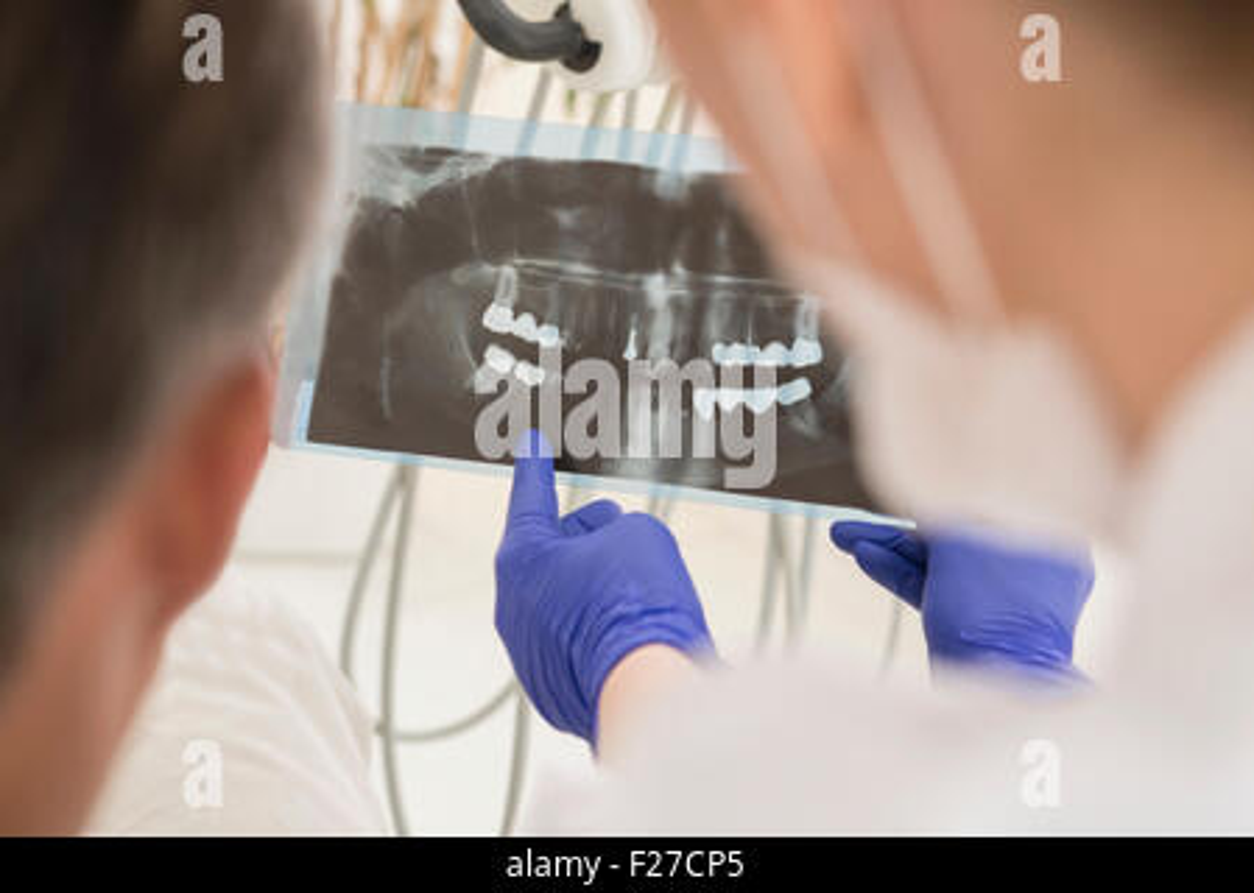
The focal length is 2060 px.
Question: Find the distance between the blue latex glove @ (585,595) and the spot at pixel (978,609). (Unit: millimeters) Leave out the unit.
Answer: 191

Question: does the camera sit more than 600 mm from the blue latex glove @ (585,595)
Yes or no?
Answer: yes

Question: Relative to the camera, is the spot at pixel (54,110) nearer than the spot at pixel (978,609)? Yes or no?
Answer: yes

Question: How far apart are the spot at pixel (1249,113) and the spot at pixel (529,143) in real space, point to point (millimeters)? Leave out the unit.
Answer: 466

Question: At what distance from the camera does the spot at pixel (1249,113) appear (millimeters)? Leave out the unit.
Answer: 629

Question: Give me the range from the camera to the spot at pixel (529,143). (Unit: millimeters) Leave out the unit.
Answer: 1026

